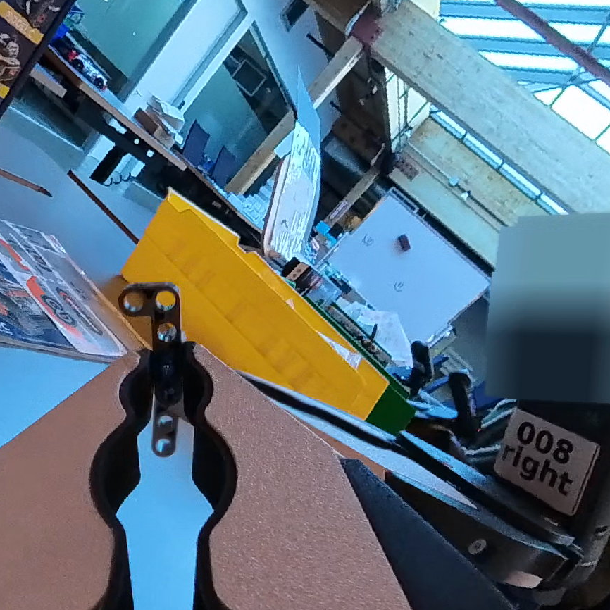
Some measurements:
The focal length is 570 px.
Query: Let me check the distance from point 204,451 to point 480,582. Answer in inches. Just the number.
Result: 1.9
Query: Let me check the distance from point 237,515 to point 389,529. Answer in inches. Just the number.
Result: 0.9
Query: Let me check the distance from point 306,327 to point 134,272. Answer in inches. Just the number.
Result: 7.7
Query: In this picture, how far from the camera is point 480,582 (inches)? Just the number.
Result: 3.0
Query: Quick one: point 137,296 or point 389,529, which is farther out from the camera?
Result: point 137,296
Query: Give me the depth of point 306,327. Answer in inches. Just the number.
Result: 21.2
